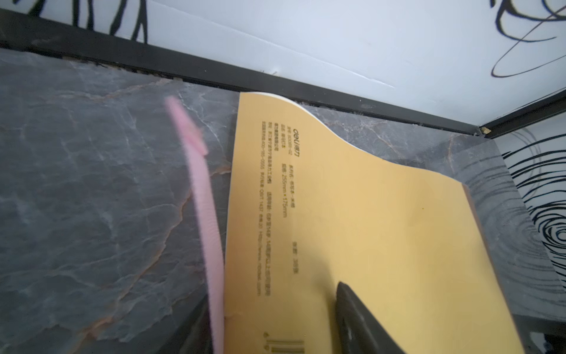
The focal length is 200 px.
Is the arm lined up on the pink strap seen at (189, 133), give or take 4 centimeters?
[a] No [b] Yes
[a] No
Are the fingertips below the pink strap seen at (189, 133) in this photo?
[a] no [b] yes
[b] yes
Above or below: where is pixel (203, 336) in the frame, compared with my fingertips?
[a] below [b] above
[a] below
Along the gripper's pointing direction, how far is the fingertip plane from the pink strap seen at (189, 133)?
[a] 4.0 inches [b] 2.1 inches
[b] 2.1 inches
